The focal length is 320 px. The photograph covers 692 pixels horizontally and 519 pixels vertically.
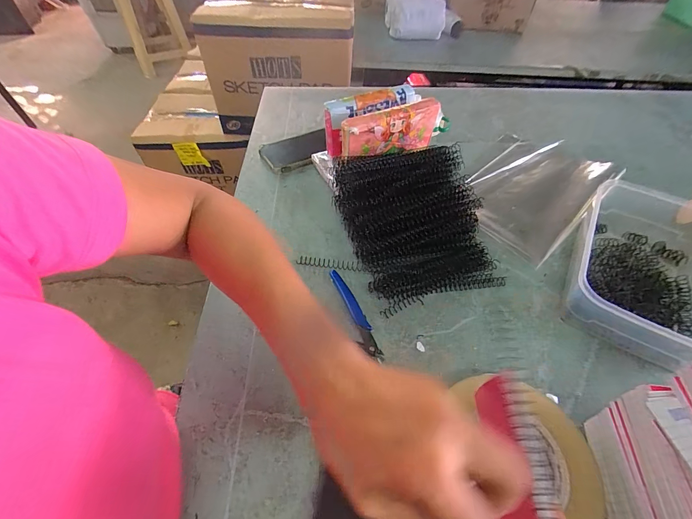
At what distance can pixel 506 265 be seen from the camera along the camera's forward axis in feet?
1.43

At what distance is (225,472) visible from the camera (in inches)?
11.29

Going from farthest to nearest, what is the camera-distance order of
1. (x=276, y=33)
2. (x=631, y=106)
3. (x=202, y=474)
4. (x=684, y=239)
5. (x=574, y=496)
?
1. (x=276, y=33)
2. (x=631, y=106)
3. (x=684, y=239)
4. (x=202, y=474)
5. (x=574, y=496)

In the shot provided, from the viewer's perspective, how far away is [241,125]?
1.22 m

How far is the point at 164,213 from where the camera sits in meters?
0.26

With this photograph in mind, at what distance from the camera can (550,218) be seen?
51.4 centimetres

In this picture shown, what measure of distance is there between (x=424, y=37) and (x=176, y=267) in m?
1.48

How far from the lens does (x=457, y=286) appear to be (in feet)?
1.35

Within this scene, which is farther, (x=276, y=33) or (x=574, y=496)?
(x=276, y=33)

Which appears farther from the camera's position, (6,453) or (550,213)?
(550,213)

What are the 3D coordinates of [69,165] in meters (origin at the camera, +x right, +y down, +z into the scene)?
(-0.164, -0.056, 0.192)

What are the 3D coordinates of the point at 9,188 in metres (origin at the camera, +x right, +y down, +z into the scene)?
(-0.172, -0.037, 0.165)

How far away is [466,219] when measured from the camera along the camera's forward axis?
427mm

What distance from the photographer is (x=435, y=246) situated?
428mm

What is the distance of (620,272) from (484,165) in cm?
27.0

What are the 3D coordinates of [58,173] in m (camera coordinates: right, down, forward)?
(-0.165, -0.050, 0.185)

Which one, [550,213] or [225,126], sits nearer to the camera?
[550,213]

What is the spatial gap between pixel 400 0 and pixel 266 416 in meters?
1.66

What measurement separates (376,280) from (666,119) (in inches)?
31.86

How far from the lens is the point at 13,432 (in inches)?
5.60

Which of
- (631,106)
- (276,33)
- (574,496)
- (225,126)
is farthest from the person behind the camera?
(225,126)

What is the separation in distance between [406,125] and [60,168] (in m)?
0.41

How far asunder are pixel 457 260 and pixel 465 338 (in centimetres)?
10.3
